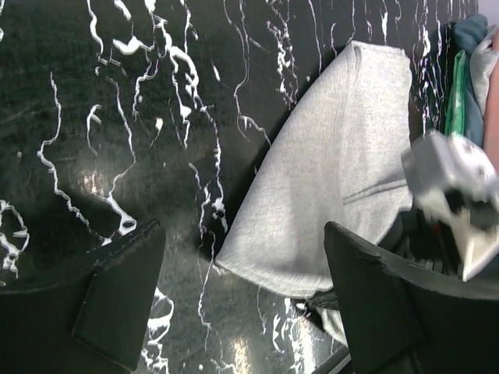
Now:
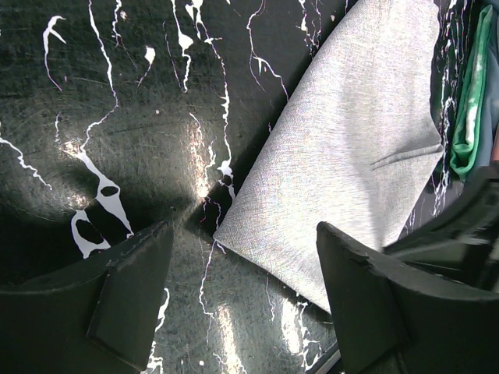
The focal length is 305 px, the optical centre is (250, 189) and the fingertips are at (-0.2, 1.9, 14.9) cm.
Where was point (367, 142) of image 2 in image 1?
[343, 177]
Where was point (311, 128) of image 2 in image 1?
[291, 168]
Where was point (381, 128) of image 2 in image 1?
[361, 164]
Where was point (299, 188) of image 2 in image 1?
[282, 217]
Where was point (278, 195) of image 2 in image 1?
[265, 223]
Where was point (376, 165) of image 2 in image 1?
[357, 197]
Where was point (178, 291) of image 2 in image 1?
[180, 303]
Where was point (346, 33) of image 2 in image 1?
[319, 91]
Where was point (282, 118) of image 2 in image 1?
[266, 161]
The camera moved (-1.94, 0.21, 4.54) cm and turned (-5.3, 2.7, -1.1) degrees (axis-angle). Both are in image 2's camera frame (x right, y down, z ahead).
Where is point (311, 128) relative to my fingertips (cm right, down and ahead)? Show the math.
Match in image 1: (291, 168)
Lens distortion: small
Without the rotation = (291, 168) rotated by (5.3, -2.7, 1.1) degrees = (277, 140)
Parallax in x = 277 - 311 = -34 px
Pixels from centre = 277 - 250 = 27 px
Depth = (focal length × move right - pixels from centre × move ahead) / parallax = (305 × (-1.94) - 27 × 4.54) / (-34) = (-591.7 - 122.58) / (-34) = -714.28 / (-34) = 21.0 cm
Right of the camera = (x - centre x) × depth / focal length = (311 - 250) × 21.0 / 305 = 4.2 cm
Down from the camera = (y - centre y) × depth / focal length = (128 - 189) × 21.0 / 305 = -4.2 cm
Offset = (right, down, depth) - fingertips = (4.2, -4.2, 21.0) - (-0.2, 1.9, 14.9) = (4.4, -6.1, 6.1) cm
Between the fingers? no
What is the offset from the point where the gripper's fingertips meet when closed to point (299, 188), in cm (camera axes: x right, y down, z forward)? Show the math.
Match in image 1: (282, 217)
Lens distortion: small
Without the rotation = (282, 217) rotated by (5.3, -2.7, 1.1) degrees = (267, 189)
Parallax in x = 267 - 299 = -32 px
Pixels from centre = 267 - 250 = 17 px
Depth = (focal length × move right - pixels from centre × move ahead) / parallax = (305 × (-1.94) - 17 × 4.54) / (-32) = (-591.7 - 77.18) / (-32) = -668.88 / (-32) = 20.9 cm
Right of the camera = (x - centre x) × depth / focal length = (299 - 250) × 20.9 / 305 = 3.4 cm
Down from the camera = (y - centre y) × depth / focal length = (188 - 189) × 20.9 / 305 = -0.1 cm
Offset = (right, down, depth) - fingertips = (3.4, -0.1, 20.9) - (-0.2, 1.9, 14.9) = (3.6, -2.0, 6.0) cm
Between the fingers? no
